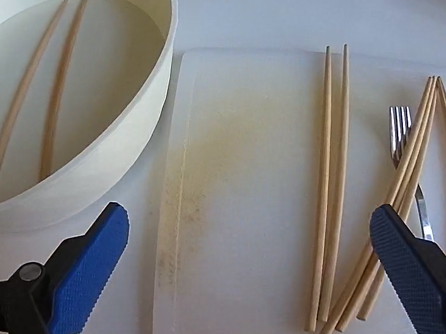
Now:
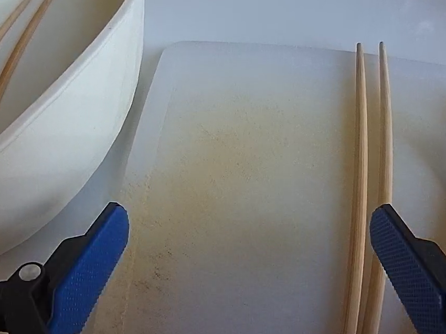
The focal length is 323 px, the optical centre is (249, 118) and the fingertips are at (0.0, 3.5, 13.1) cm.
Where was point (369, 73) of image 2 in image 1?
[334, 70]
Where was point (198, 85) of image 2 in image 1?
[212, 82]
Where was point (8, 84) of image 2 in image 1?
[63, 87]
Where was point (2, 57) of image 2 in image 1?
[51, 64]
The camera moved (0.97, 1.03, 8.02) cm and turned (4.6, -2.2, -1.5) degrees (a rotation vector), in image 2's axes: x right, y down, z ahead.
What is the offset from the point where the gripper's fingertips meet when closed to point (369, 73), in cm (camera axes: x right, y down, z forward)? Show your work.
Match in image 1: (334, 70)
Lens distortion: small
Without the rotation = (334, 70) rotated by (-4.6, 2.2, 1.5) degrees = (348, 98)
Disparity in y = 98 − 73 = 25 px
Pixels from centre = 98 − 118 = -20 px
Depth = (focal length × move down − pixels from centre × move ahead) ÷ disparity = (323 × 1.03 − (-20) × 8.02) ÷ 25 = (332.69 − (-160.4)) ÷ 25 = 493.09 ÷ 25 = 19.7 cm
Right of the camera ≈ 7.7 cm
Down from the camera ≈ -2.9 cm
From the fingertips = (right, down, depth) − fingertips = (7.7, -2.9, 19.7) − (0.0, 3.5, 13.1) = (7.7, -6.4, 6.6) cm
If I closed now, would that point be between the fingertips? no
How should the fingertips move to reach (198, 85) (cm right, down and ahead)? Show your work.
Match in image 1: (212, 82)
Lens distortion: small
Without the rotation = (212, 82) rotated by (-4.6, 2.2, 1.5) degrees = (225, 107)
Disparity in x = 225 − 198 = 27 px
Pixels from centre = 225 − 249 = -24 px
Depth = (focal length × move right − pixels from centre × move ahead) ÷ disparity = (323 × 0.97 − (-24) × 8.02) ÷ 27 = (313.31 − (-192.48)) ÷ 27 = 505.79 ÷ 27 = 18.7 cm
Right of the camera = (x − centre x) × depth ÷ focal length = (198 − 249) × 18.7 ÷ 323 = -3.0 cm
Down from the camera = (y − centre y) × depth ÷ focal length = (85 − 118) × 18.7 ÷ 323 = -1.9 cm
From the fingertips = (right, down, depth) − fingertips = (-3.0, -1.9, 18.7) − (0.0, 3.5, 13.1) = (-3.0, -5.4, 5.6) cm
If I closed now, would that point be between the fingertips? no
